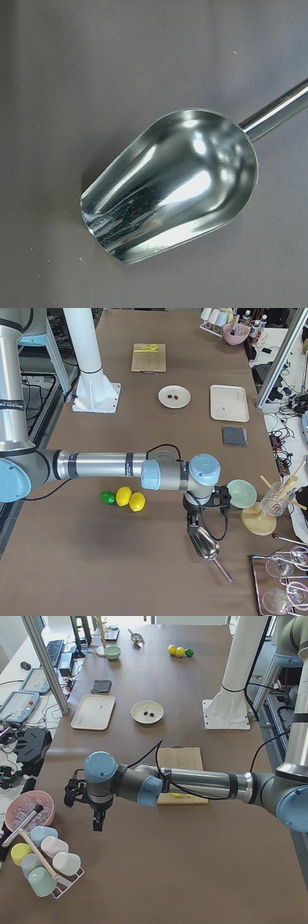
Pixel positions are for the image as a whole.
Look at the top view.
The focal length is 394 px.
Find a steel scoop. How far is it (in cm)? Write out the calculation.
Pixel: (170, 186)
Opposite edges: (188, 109), (255, 184)
Size in the image = sqrt((255 - 188)**2 + (184 - 109)**2) = 101 px
True size ~ 7.7 cm
Depth = focal length * true size / size in the image = 394 * 7.7 / 101 = 30.0 cm
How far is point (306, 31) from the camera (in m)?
0.35
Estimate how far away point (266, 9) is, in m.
0.35
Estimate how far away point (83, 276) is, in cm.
34.3
